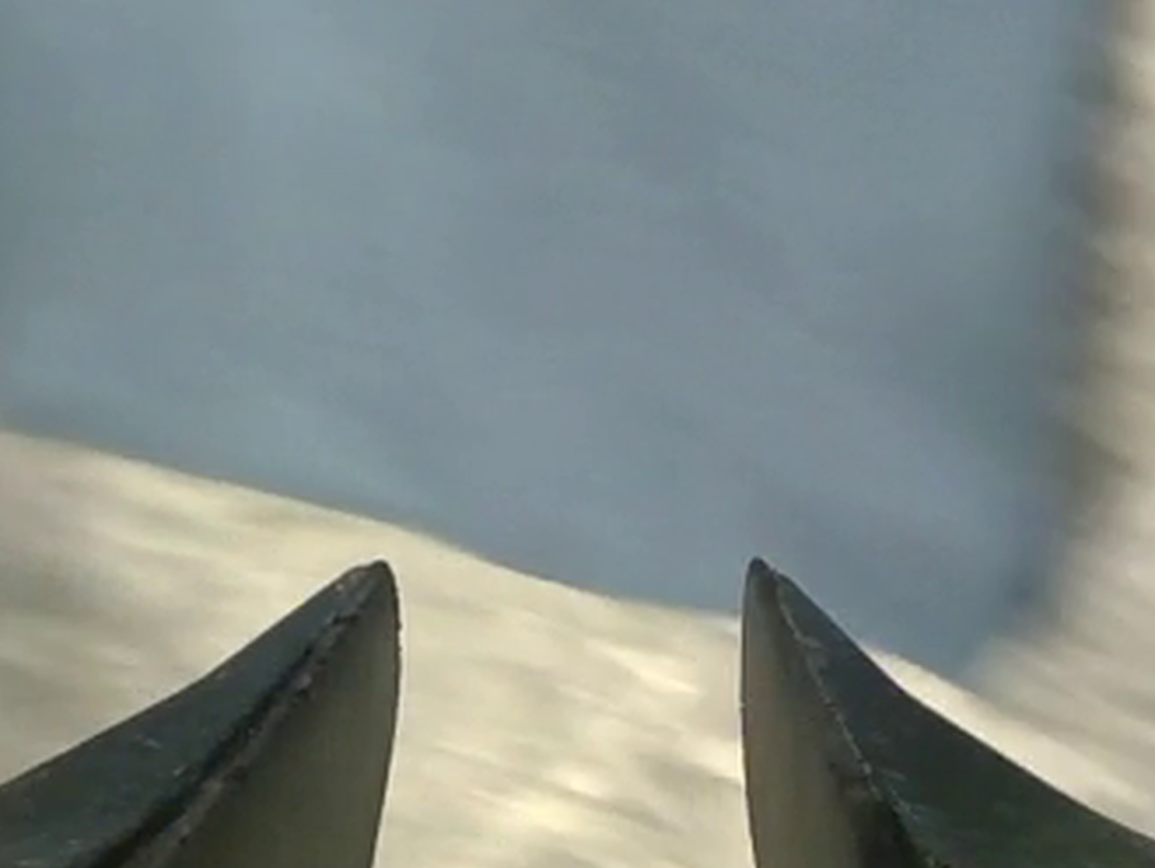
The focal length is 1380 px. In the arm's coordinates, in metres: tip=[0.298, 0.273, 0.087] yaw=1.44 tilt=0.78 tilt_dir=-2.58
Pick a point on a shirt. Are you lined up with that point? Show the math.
Shirt: at (516, 57)
Spot straight below the gripper: (855, 423)
Error right in the picture ≈ -0.064 m
Error up in the picture ≈ 0.054 m
Picture right, in the arm's axes = (cos(yaw), sin(yaw)) = (cos(1.44), sin(1.44)) = (0.130, 0.991)
Picture up, in the arm's axes = (-sin(yaw), cos(yaw)) = (-0.991, 0.130)
Move = error right * picture right + error up * picture up = -0.064 * (0.130, 0.991) + 0.054 * (-0.991, 0.130) = (-0.062, -0.056) m
Target = tip + move = (0.298, 0.273) + (-0.062, -0.056) = (0.236, 0.217) m
Distance to move = sqrt((-0.062)^2 + (-0.056)^2) = 0.084 m
Lined up (within 0.02 m)? 0.084 >= 0.02, so no
